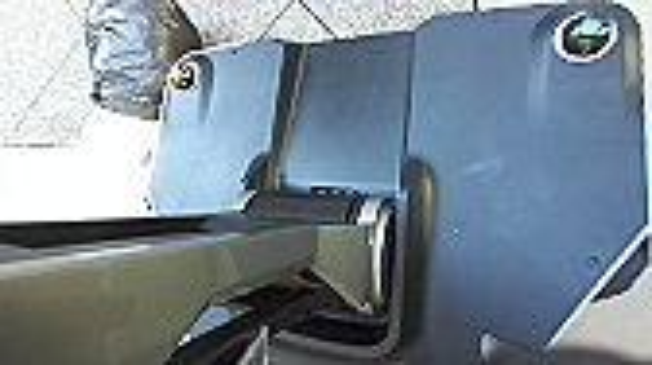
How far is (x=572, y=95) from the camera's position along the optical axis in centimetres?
37.6

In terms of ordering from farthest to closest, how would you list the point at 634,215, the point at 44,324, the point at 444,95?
1. the point at 444,95
2. the point at 634,215
3. the point at 44,324

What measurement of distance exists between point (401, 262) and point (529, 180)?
16.6cm

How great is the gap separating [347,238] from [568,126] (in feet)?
0.896

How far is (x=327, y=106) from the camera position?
0.546 meters

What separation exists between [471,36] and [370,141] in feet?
0.591

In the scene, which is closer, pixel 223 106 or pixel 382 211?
pixel 382 211

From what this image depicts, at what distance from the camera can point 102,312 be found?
12.1 cm

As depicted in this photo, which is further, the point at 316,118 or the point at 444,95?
the point at 316,118

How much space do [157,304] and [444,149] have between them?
0.360 metres

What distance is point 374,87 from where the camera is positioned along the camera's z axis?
0.518 m

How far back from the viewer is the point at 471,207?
1.286ft

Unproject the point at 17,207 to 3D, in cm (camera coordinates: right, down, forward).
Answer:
(-96.3, 8.0, 109.8)

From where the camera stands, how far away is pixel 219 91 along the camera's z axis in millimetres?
576

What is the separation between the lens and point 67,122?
105.7 cm

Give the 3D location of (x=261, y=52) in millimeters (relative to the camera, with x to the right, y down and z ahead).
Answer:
(-104, -216, 582)

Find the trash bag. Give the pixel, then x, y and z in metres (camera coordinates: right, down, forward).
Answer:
[137, 60], at (-0.392, -0.256, 0.735)

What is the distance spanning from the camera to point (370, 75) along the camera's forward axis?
1.731ft
